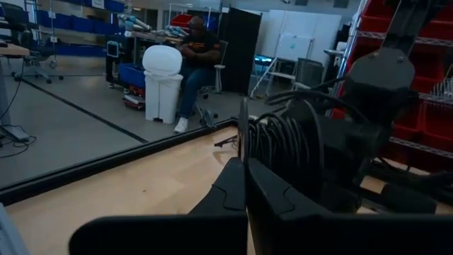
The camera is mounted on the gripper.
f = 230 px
fingertip aim correction toward the small flat-flanged black spool at (244, 156): Left: 3 millimetres, then up: 8 millimetres
